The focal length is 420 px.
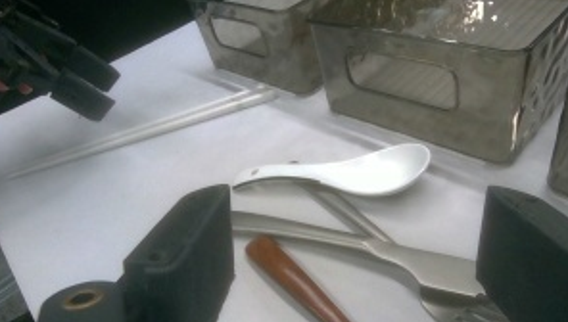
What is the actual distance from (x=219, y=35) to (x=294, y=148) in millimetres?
165

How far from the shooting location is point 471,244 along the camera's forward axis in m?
0.209

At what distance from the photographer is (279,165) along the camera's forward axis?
281 mm

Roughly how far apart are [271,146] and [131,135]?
142 millimetres

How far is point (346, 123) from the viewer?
0.323 meters

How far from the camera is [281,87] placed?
384 mm

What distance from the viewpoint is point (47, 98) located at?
0.509m

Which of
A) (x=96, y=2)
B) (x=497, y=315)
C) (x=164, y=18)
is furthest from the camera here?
(x=164, y=18)

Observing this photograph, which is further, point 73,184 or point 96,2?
point 96,2

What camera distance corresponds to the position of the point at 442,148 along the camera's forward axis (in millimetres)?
271

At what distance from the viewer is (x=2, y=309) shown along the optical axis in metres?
1.154

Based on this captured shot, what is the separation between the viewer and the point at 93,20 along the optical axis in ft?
4.043

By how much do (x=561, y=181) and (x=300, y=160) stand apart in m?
0.164

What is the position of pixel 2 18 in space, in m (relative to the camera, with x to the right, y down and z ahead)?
(-0.202, -0.103, 0.324)

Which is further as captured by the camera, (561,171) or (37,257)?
(37,257)

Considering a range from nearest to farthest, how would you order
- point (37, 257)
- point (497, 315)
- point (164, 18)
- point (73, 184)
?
1. point (497, 315)
2. point (37, 257)
3. point (73, 184)
4. point (164, 18)

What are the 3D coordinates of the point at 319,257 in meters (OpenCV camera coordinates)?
(0.020, 0.054, 0.228)

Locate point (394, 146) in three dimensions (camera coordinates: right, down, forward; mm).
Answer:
(70, -9, 261)

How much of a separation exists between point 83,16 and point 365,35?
1.172 meters

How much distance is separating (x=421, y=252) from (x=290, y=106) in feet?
0.642

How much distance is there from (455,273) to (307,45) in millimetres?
223

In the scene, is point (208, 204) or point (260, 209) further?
point (260, 209)

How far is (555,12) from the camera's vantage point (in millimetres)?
370
